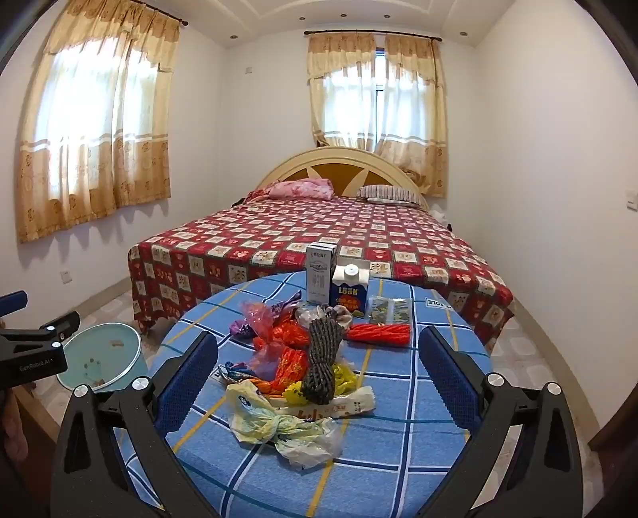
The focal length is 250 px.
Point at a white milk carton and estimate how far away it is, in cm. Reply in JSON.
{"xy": [319, 254], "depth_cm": 49.5}
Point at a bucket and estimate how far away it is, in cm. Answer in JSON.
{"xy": [118, 362], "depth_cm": 40.6}
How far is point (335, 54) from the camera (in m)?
2.039
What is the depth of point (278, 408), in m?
0.265
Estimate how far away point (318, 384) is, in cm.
24.8
